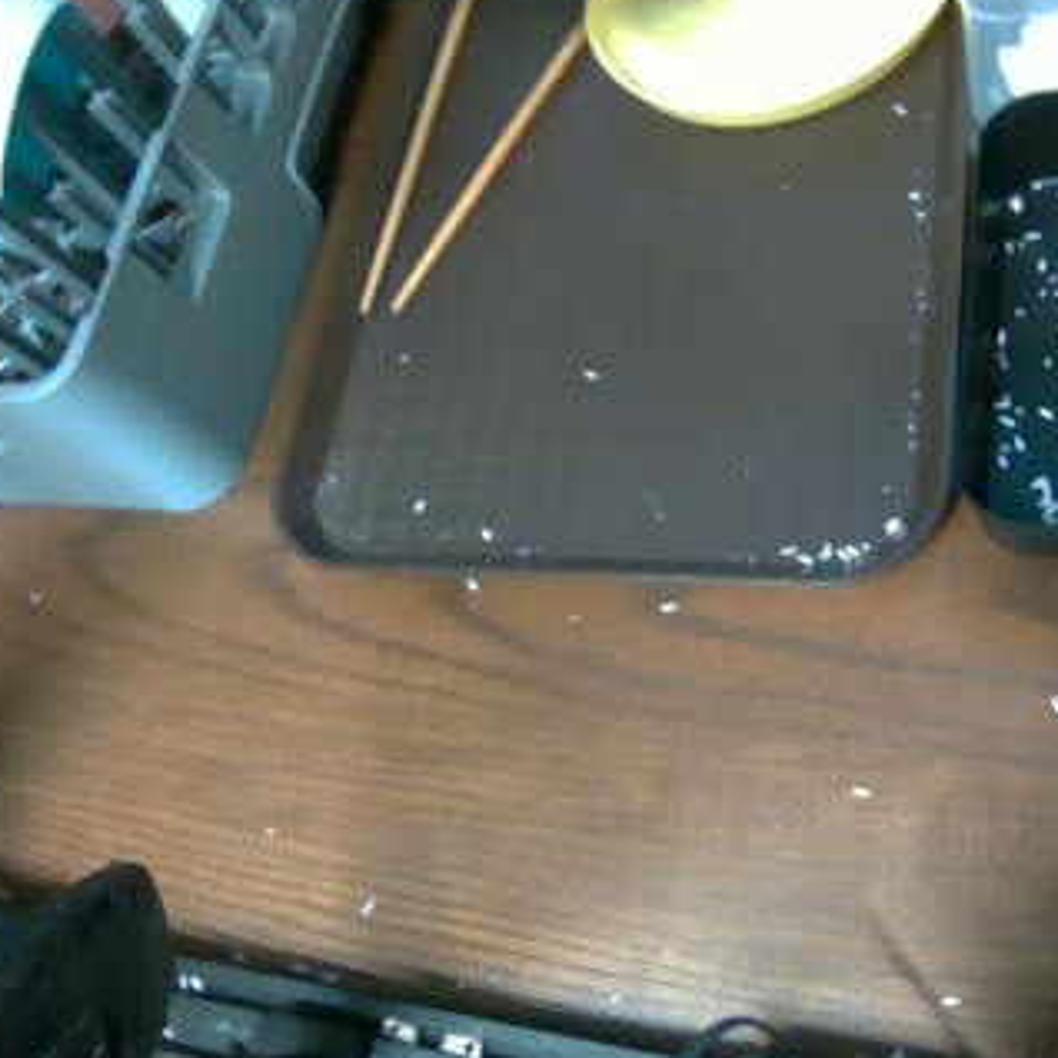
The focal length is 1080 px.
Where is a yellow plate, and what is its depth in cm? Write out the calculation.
Pixel: (736, 48)
Opposite edges: (593, 51), (909, 51)
Span in the image = 909 − 593 = 316 px
True span ≈ 15.3 cm
Distance = focal length × true span ÷ span in the image = 1080 × 15.3 ÷ 316 = 52.3 cm
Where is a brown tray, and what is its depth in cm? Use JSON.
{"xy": [690, 261], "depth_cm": 48.2}
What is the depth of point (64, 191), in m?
0.525
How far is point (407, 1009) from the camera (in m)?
0.391
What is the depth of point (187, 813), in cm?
45.5
